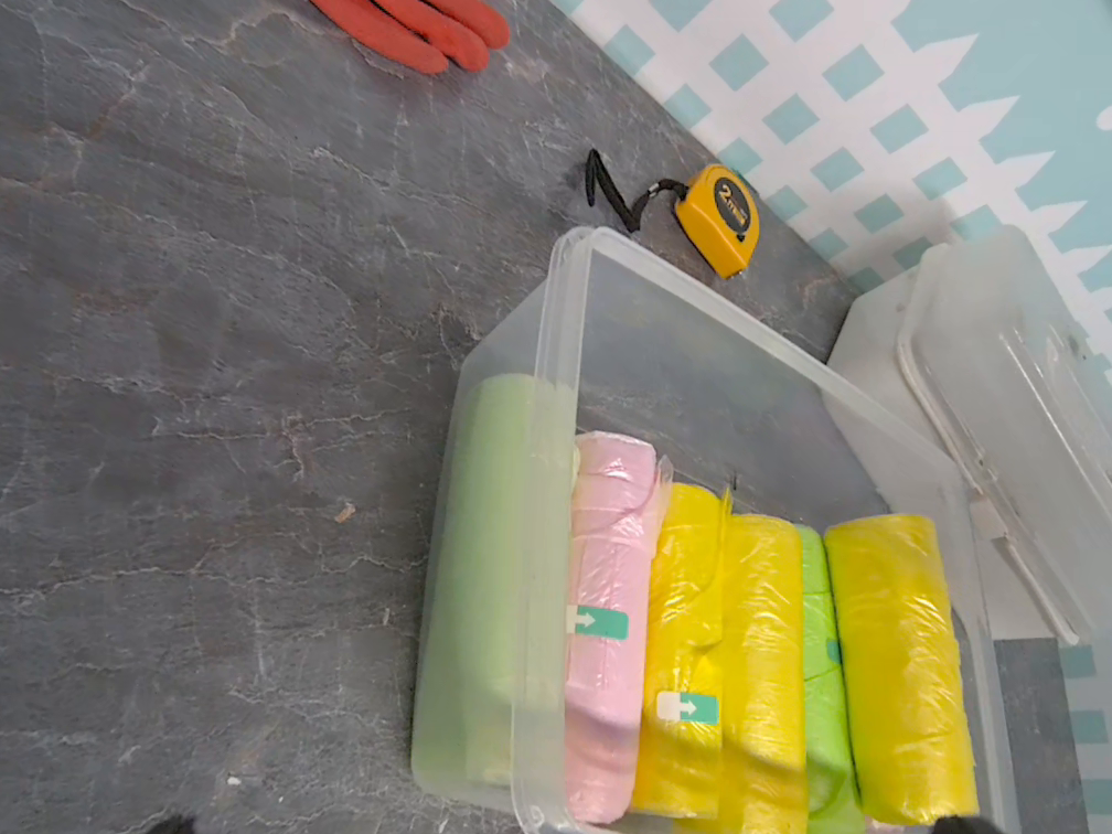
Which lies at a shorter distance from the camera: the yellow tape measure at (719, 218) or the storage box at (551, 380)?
The storage box.
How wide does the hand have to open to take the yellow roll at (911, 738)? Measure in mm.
Approx. 52 millimetres.
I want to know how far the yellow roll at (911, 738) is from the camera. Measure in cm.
Approx. 33.2 centimetres.
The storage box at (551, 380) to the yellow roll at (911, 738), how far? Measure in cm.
Approx. 23.6 centimetres.
